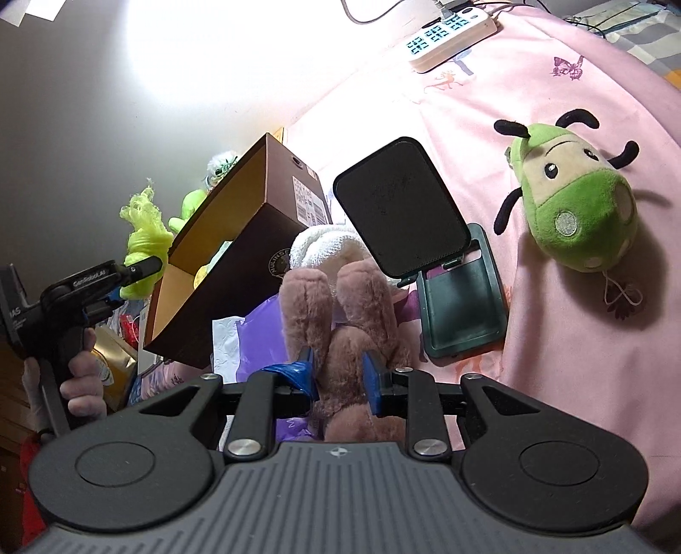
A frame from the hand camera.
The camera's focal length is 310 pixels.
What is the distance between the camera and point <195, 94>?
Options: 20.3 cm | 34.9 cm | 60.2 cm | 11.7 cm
60.2 cm
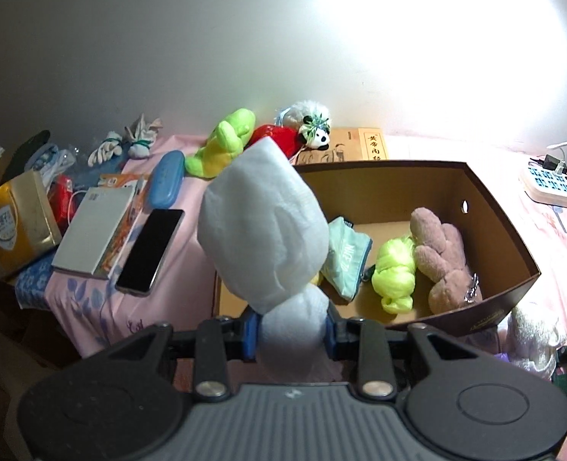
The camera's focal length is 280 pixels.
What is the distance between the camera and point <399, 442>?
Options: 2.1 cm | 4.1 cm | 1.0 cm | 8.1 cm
4.1 cm
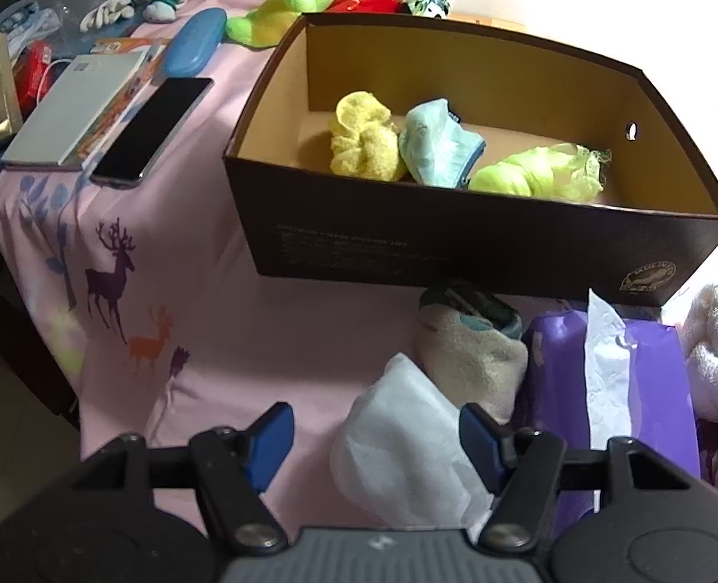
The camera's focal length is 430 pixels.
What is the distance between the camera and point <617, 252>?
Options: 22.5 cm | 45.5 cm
22.5 cm
